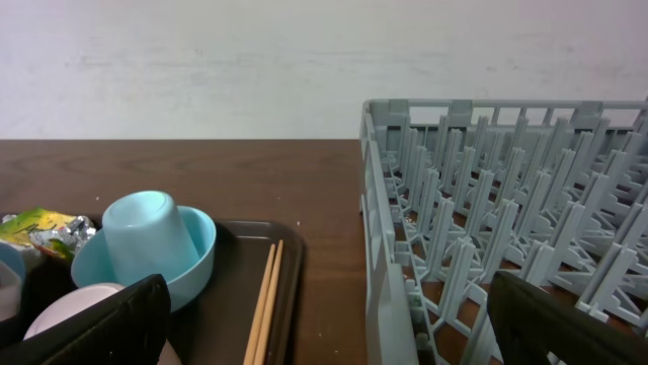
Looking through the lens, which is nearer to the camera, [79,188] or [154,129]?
[79,188]

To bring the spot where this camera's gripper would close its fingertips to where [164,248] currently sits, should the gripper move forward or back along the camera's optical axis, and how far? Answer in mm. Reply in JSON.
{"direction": "forward", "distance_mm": 177}

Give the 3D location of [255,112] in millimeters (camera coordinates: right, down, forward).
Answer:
(-120, -127, 604)

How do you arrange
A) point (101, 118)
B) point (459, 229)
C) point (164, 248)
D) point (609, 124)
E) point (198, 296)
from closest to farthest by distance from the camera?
point (164, 248), point (198, 296), point (459, 229), point (609, 124), point (101, 118)

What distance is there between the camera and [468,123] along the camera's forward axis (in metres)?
0.498

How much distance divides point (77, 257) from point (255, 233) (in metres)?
0.165

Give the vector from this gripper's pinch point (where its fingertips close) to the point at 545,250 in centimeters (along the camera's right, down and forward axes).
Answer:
(15.2, 1.3, 12.6)

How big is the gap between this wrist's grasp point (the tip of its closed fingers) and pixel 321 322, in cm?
20.6

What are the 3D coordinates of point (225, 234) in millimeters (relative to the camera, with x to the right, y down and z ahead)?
(-110, 61, 376)

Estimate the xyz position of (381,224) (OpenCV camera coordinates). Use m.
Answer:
(0.041, 0.030, 0.224)

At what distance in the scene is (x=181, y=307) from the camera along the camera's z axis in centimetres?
29.2

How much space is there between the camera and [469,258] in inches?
9.05

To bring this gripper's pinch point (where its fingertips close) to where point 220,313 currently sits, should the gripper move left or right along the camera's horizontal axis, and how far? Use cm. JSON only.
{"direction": "left", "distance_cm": 8.8}

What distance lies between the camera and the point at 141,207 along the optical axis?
27.6 cm

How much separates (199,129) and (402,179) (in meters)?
0.393

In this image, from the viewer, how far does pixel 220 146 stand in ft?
1.976

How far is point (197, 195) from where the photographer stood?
45.9 centimetres

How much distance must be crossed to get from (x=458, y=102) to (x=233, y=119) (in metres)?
0.388

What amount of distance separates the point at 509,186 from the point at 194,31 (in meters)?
0.528

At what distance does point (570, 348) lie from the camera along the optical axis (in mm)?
65

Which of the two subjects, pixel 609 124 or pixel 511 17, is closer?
pixel 609 124

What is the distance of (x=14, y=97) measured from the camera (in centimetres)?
60.8

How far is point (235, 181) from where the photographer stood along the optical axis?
0.492 metres

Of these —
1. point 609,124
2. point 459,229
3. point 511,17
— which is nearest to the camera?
point 459,229

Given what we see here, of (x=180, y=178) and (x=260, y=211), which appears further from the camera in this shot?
(x=180, y=178)

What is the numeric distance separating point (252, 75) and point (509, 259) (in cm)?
47.2

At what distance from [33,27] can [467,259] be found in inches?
28.87
